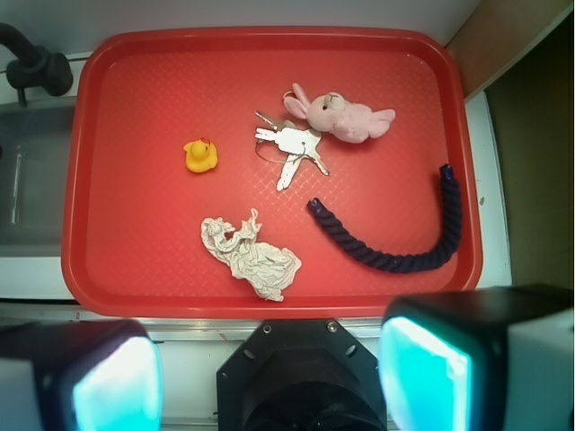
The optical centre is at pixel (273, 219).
Prompt: Where in 3D space is the pink plush toy, relative to the camera? Use the camera axes x forward, y right, z up and give the answer in cm.
Response: (27.4, 6.8, 9.7)

Prompt: Give the position of the yellow duck in the camera frame (x forward, y right, z up), in cm.
Response: (28.2, -6.9, 6.1)

